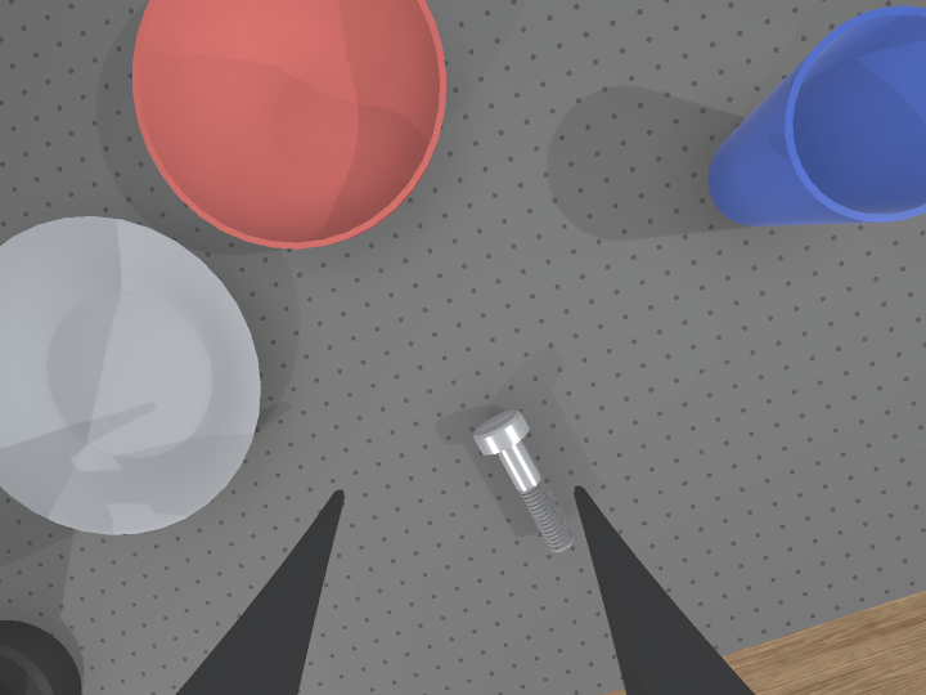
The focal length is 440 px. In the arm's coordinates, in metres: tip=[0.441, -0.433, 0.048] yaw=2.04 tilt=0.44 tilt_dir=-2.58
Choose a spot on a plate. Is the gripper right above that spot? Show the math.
Plate: at (118, 376)
Going straight down, the gripper lands at: (467, 398)
Offset right in the image ≈ -0.211 m
Offset up in the image ≈ 0.016 m
Image right, in the arm's axes = (cos(yaw), sin(yaw)) = (cos(2.04), sin(2.04)) = (-0.452, 0.892)
Image up, in the arm's axes = (-sin(yaw), cos(yaw)) = (-0.892, -0.452)
Move = offset right × image right + offset up × image up = -0.211 × (-0.452, 0.892) + 0.016 × (-0.892, -0.452) = (0.081, -0.195) m
Goal = tip + move = (0.441, -0.433) + (0.081, -0.195) = (0.522, -0.628) m
Length of the move = √(0.081² + (-0.195)²) = 0.211 m
Lined up (within 0.02 m)? 0.211 ≥ 0.02, so no
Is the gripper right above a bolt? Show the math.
Bolt: at (524, 474)
Going straight down, the gripper lands at: (467, 398)
Offset right in the image ≈ 0.032 m
Offset up in the image ≈ -0.037 m
Image right, in the arm's axes = (cos(yaw), sin(yaw)) = (cos(2.04), sin(2.04)) = (-0.452, 0.892)
Image up, in the arm's axes = (-sin(yaw), cos(yaw)) = (-0.892, -0.452)
Move = offset right × image right + offset up × image up = 0.032 × (-0.452, 0.892) + (-0.037) × (-0.892, -0.452) = (0.019, 0.045) m
Goal = tip + move = (0.441, -0.433) + (0.019, 0.045) = (0.460, -0.388) m
Length of the move = √(0.019² + 0.045²) = 0.049 m
Lined up (within 0.02 m)? 0.049 ≥ 0.02, so no
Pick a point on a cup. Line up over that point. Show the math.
Cup: at (835, 133)
Going straight down, the gripper lands at: (467, 398)
Offset right in the image ≈ 0.187 m
Offset up in the image ≈ 0.141 m
Image right, in the arm's axes = (cos(yaw), sin(yaw)) = (cos(2.04), sin(2.04)) = (-0.452, 0.892)
Image up, in the arm's axes = (-sin(yaw), cos(yaw)) = (-0.892, -0.452)
Move = offset right × image right + offset up × image up = 0.187 × (-0.452, 0.892) + 0.141 × (-0.892, -0.452) = (-0.210, 0.103) m
Goal = tip + move = (0.441, -0.433) + (-0.210, 0.103) = (0.231, -0.330) m
Length of the move = √((-0.210)² + 0.103²) = 0.234 m
Lined up before moving (within 0.02 m)? 0.234 ≥ 0.02, so no
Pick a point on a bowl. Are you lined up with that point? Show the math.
Bowl: at (290, 111)
Going straight down, the gripper lands at: (467, 398)
Offset right in the image ≈ -0.099 m
Offset up in the image ≈ 0.166 m
Image right, in the arm's axes = (cos(yaw), sin(yaw)) = (cos(2.04), sin(2.04)) = (-0.452, 0.892)
Image up, in the arm's axes = (-sin(yaw), cos(yaw)) = (-0.892, -0.452)
Move = offset right × image right + offset up × image up = -0.099 × (-0.452, 0.892) + 0.166 × (-0.892, -0.452) = (-0.103, -0.163) m
Goal = tip + move = (0.441, -0.433) + (-0.103, -0.163) = (0.338, -0.596) m
Length of the move = √((-0.103)² + (-0.163)²) = 0.193 m
Lined up (within 0.02 m)? 0.193 ≥ 0.02, so no
